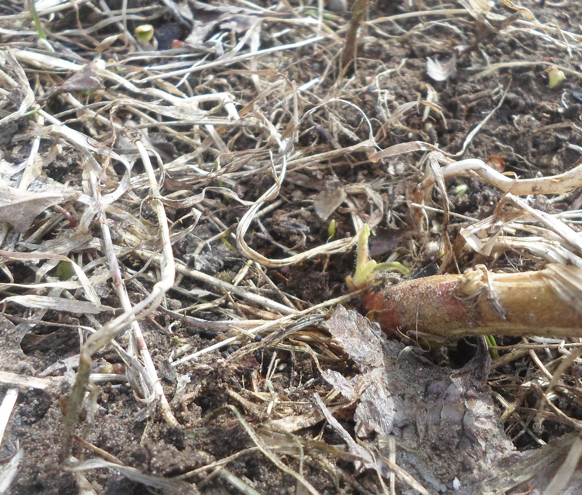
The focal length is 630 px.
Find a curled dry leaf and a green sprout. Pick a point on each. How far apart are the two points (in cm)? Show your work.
Curled dry leaf: at (421, 407), depth ≈ 13.2 cm
Green sprout: at (369, 263), depth ≈ 14.6 cm
Difference in the image plane ≈ 3.1 cm
Depth difference = 14.6 − 13.2 = 1.4 cm
Straight-line distance = √(difference in the image plane² + depth difference²) = √(3.1² + 1.4²) = 3.4 cm
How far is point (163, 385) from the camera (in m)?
0.13
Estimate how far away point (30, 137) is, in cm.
16.1
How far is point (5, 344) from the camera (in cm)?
13.3
